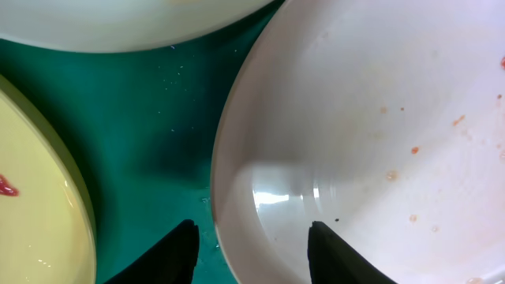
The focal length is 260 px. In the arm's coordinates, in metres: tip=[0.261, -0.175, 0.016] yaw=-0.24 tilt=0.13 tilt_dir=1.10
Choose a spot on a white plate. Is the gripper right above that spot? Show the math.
White plate: at (379, 118)
Going straight down, the gripper lands at: (250, 210)
Gap right in the picture ≈ 0.051 m
Gap up in the picture ≈ 0.040 m
Picture right, in the arm's axes = (cos(yaw), sin(yaw)) = (cos(-0.24), sin(-0.24)) = (0.971, -0.238)
Picture up, in the arm's axes = (-sin(yaw), cos(yaw)) = (0.238, 0.971)
Move = gap right * picture right + gap up * picture up = 0.051 * (0.971, -0.238) + 0.040 * (0.238, 0.971) = (0.059, 0.027) m
Goal = tip + move = (0.261, -0.175) + (0.059, 0.027) = (0.320, -0.148) m
Distance to move = sqrt(0.059^2 + 0.027^2) = 0.065 m
Lined up (within 0.02 m)? 0.065 >= 0.02, so no
